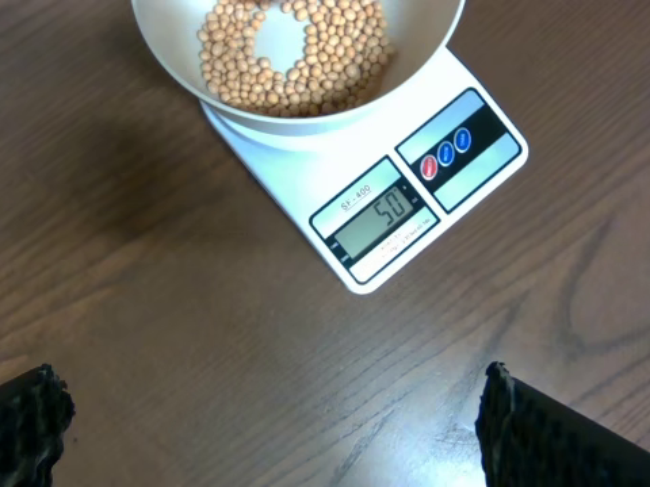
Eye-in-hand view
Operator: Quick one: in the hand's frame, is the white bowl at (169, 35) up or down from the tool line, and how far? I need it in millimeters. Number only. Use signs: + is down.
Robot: -69
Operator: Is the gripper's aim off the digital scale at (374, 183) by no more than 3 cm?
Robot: Nope
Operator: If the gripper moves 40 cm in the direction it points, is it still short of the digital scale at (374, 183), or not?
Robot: Nope
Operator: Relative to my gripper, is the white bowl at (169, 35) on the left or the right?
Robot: left
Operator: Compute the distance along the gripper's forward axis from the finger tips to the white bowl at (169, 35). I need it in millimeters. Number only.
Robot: 200
